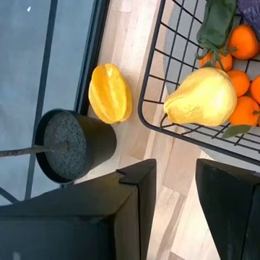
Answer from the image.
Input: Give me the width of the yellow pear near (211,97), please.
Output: 8.2 cm
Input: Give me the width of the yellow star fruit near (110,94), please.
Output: 7.2 cm
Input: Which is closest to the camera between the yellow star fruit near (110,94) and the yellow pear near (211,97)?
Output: The yellow pear
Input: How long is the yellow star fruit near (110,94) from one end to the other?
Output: 10.7 cm
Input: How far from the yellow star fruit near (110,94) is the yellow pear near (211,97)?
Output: 19.4 cm
